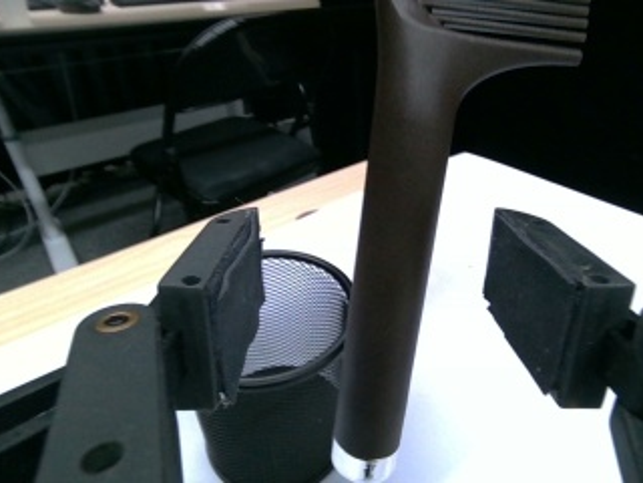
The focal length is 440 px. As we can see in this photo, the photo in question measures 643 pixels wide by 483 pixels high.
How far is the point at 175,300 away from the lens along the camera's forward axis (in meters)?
0.07

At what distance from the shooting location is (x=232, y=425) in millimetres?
197

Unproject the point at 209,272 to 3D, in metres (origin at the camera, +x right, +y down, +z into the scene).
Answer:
(-0.019, 0.005, 0.077)

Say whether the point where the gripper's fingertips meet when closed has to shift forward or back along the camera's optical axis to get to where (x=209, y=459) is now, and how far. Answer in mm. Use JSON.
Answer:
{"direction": "forward", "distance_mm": 133}

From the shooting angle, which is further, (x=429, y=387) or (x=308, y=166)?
(x=308, y=166)

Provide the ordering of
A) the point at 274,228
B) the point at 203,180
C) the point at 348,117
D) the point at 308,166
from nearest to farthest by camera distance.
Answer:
the point at 274,228 < the point at 203,180 < the point at 308,166 < the point at 348,117

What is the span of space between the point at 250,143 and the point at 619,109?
0.85m

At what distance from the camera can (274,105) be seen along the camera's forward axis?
7.080 feet

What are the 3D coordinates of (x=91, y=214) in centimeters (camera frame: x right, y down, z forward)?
(-88.1, -10.5, 172.8)

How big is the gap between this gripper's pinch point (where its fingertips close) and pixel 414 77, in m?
0.04

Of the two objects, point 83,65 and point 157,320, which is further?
point 83,65

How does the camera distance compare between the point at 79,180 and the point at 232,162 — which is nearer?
the point at 232,162

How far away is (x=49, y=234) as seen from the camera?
59.43 inches

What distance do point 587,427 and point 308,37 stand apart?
3.490ft

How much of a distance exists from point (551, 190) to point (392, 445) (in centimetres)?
45.9

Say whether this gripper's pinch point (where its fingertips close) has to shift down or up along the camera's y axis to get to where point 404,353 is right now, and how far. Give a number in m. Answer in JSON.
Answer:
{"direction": "down", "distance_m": 0.028}

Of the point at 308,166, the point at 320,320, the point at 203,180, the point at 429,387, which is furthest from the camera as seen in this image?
the point at 308,166

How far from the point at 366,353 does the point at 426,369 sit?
0.632 feet

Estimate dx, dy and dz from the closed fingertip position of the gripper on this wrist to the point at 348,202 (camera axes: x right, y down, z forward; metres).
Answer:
(0.014, -0.045, 0.367)

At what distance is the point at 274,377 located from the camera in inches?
6.80

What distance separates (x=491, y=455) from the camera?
24.0 centimetres

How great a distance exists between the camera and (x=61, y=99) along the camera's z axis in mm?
1591

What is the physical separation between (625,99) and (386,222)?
2.584 ft

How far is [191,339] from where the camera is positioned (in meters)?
0.07

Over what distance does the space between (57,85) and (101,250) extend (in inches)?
23.43

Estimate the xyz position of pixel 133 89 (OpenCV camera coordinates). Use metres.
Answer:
(-0.706, -0.574, 1.686)

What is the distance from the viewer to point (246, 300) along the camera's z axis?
0.303 feet
